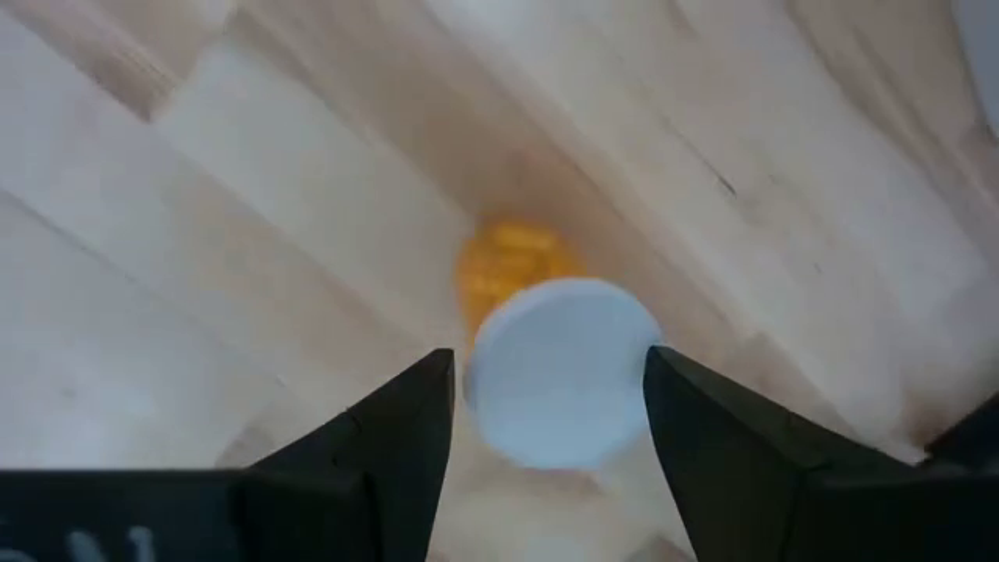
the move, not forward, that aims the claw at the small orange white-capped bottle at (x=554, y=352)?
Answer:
Jog 0 mm right and 4 mm up.
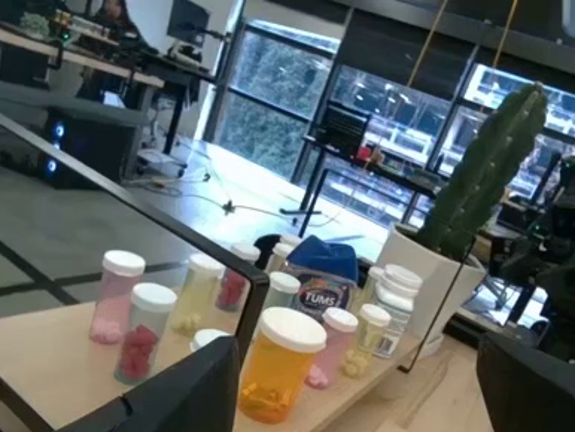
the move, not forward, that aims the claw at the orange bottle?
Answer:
Jog 34 mm left and 104 mm down.
